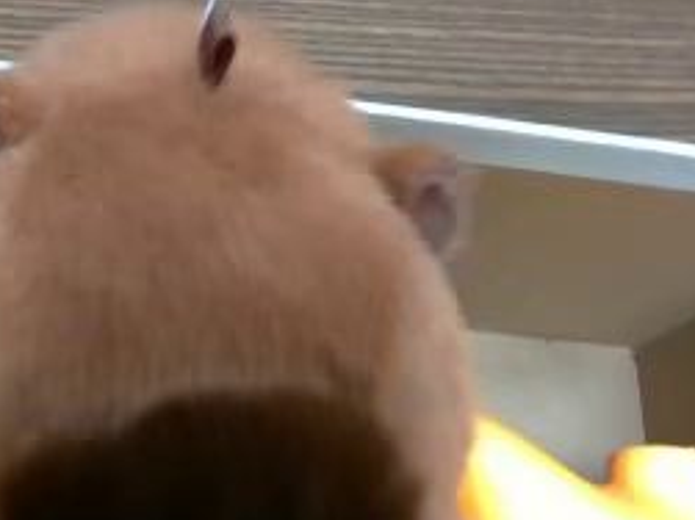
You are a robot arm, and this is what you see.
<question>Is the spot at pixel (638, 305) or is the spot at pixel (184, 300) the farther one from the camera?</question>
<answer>the spot at pixel (638, 305)</answer>
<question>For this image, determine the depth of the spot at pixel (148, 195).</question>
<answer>7.5 centimeters</answer>
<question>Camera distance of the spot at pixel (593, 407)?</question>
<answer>25.6 centimeters</answer>
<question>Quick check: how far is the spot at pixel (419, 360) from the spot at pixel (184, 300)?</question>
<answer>2.0 centimeters</answer>
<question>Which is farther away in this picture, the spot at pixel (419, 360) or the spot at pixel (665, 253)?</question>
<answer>the spot at pixel (665, 253)</answer>
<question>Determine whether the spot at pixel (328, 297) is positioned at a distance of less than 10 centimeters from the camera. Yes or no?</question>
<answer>yes</answer>
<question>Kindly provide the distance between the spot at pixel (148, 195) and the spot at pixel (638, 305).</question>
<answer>18.2 centimeters</answer>
